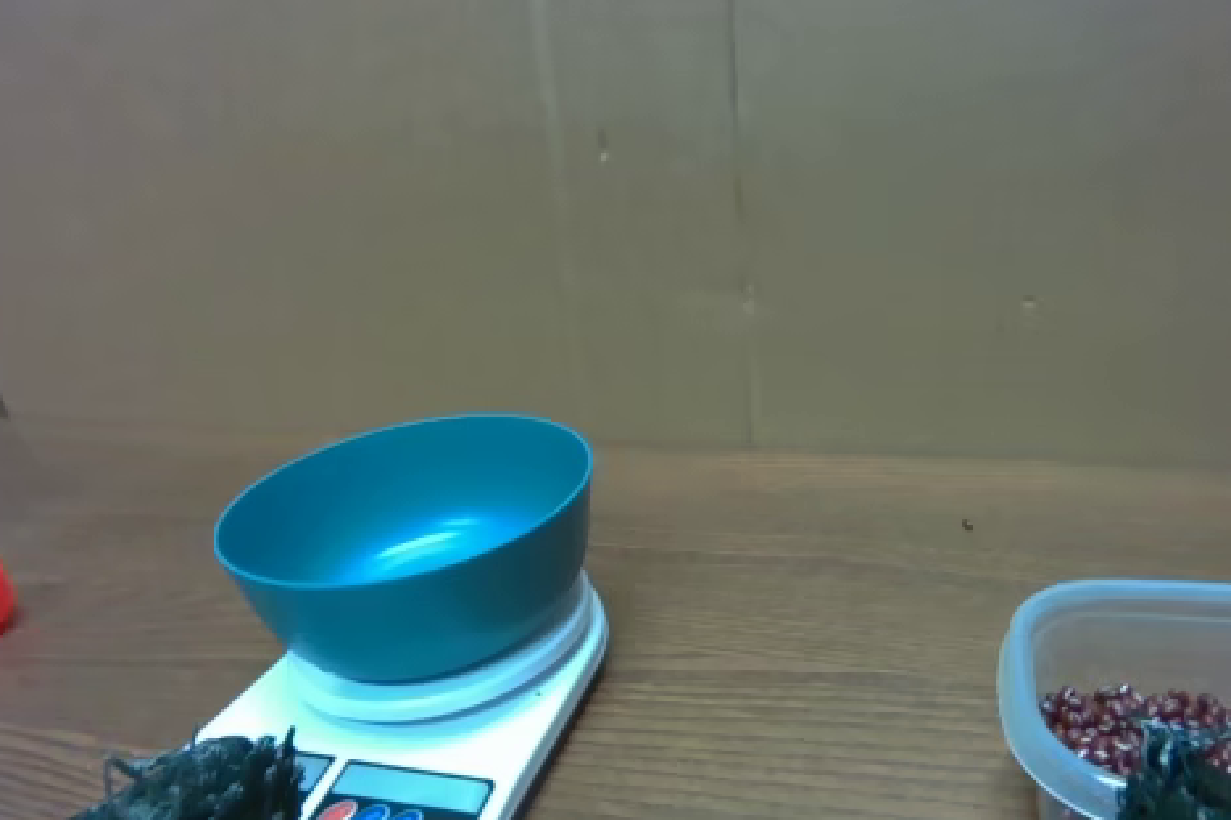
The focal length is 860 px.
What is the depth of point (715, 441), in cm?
66.2
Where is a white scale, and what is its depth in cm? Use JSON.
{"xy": [423, 755], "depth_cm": 34.3}
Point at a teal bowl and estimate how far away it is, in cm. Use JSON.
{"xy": [399, 544], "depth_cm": 45.5}
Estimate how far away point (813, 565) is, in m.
0.50
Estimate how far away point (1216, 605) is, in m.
0.32
